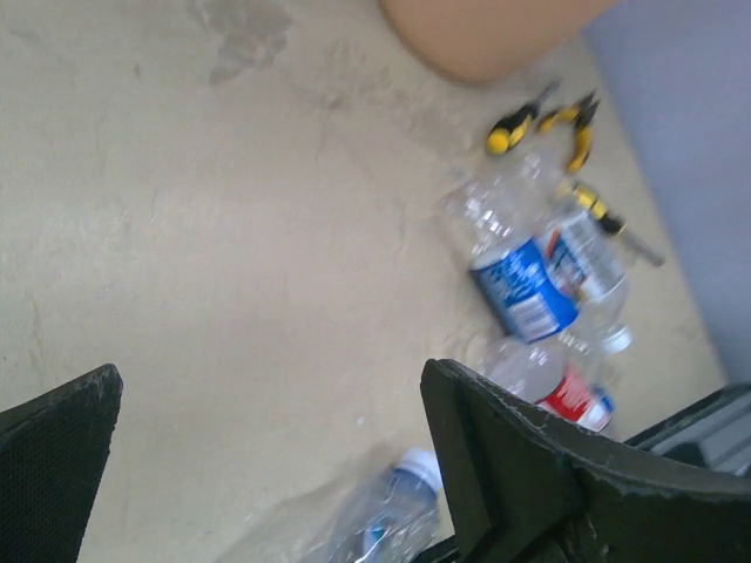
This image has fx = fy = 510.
**Looking down the gripper's axis, how far ahead of the tips is the yellow-and-black screwdriver at <508, 131>, in cm?**
~36.3 centimetres

**left or right for the white cap at <418, 462>**
right

**Relative to the gripper, how far over to the left or right is the yellow-and-black screwdriver at <508, 131>, in cm?**
right 20.8 centimetres

**What is the projected distance from the fingertips to the white cap at <418, 462> along the approach direction, in cm?**
~5.3 centimetres

